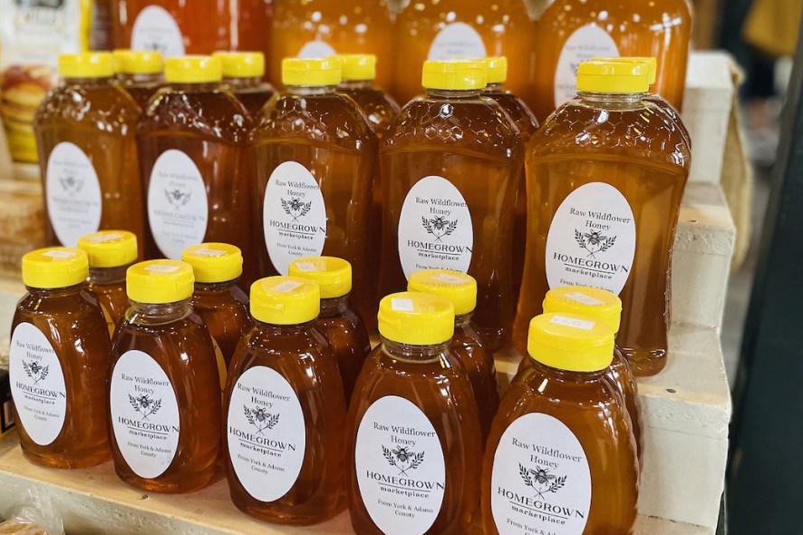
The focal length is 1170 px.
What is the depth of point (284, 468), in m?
0.649
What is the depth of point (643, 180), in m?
0.649
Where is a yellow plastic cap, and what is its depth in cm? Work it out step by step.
Location: (570, 342)
Endpoints: (527, 335), (613, 350)
Apparent span = √((613 - 527)² + (350 - 335)²) = 87 px
Real span ≈ 4.3 cm
Distance from the camera = focal length · real span / apparent span = 1170 · 4.3 / 87 = 57.8 cm
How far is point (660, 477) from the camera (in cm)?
68.9
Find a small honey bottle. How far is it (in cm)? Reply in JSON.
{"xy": [560, 467], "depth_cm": 59.0}
